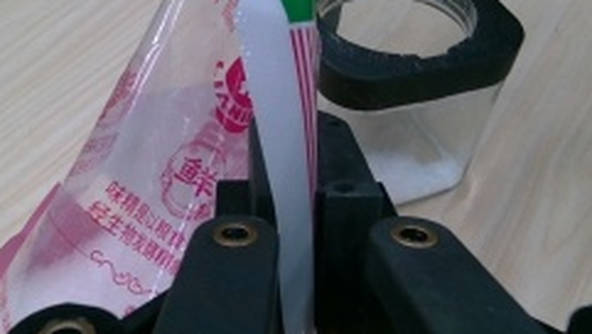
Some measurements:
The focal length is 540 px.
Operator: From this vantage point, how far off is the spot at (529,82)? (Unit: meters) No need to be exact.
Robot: Maybe 0.29 m.
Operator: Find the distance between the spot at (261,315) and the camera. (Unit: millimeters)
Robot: Approximately 60 mm.
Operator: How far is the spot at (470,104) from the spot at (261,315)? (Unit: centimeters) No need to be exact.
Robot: My estimate is 16 cm.
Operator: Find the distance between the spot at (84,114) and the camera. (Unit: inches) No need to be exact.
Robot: It's 11 in away.
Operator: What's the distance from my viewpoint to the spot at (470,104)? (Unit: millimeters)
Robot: The spot at (470,104) sits about 196 mm away.
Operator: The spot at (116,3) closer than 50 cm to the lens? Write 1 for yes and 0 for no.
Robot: 1
